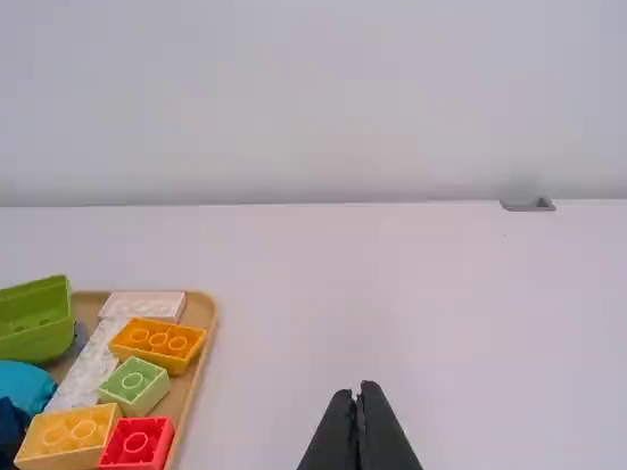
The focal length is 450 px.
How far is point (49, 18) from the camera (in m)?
0.466
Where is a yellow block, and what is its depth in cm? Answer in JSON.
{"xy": [65, 442], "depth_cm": 26.1}
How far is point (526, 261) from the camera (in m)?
0.467
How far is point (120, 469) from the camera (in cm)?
24.7
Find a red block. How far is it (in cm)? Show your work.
Position in the image: (135, 453)
Opposite edges: (105, 451), (167, 451)
Size in the image = 167 - 105 = 62 px
Physical size ~ 3.4 cm
Distance from the camera = focal length * physical size / size in the image = 450 * 3.4 / 62 = 24.7 cm
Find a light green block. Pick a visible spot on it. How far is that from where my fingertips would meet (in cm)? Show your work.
Where the fingertips would meet: at (356, 409), depth ~ 9.5 cm
Light green block: at (138, 385), depth ~ 29.6 cm
Ahead = object depth - fingertip depth = 29.6 - 9.5 = 20.1 cm
Right of the fingertips ~ -14.6 cm
Down from the fingertips ~ 5.8 cm
Distance = sqrt(ahead**2 + right**2 + down**2) = sqrt(20.1**2 + (-14.6)**2 + 5.8**2) = 25.5 cm
